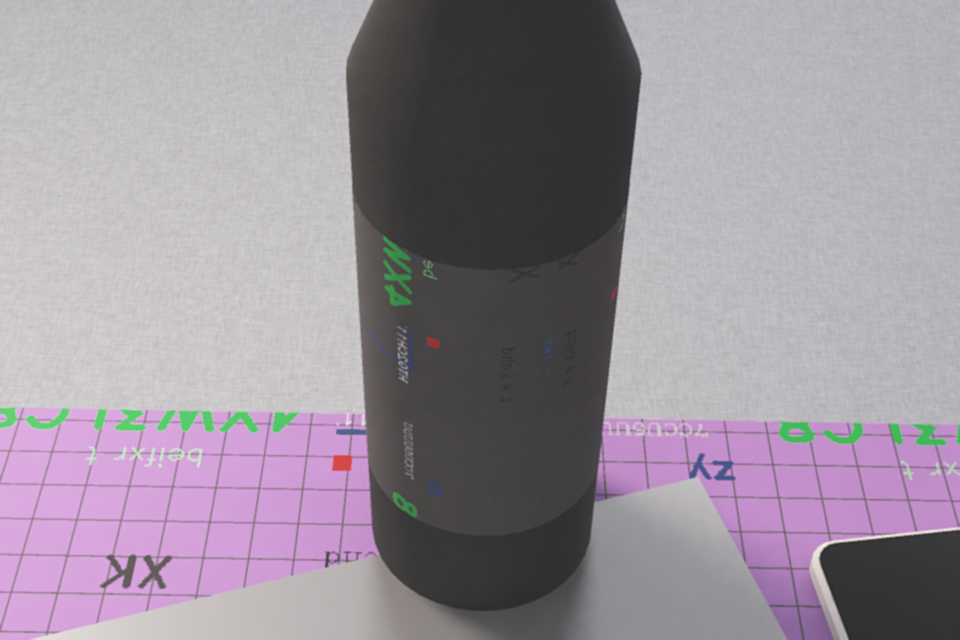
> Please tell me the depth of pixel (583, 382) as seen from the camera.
41.9 centimetres.
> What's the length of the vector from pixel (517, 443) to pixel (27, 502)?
19.1 centimetres.
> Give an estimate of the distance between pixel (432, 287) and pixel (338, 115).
190.1 centimetres.
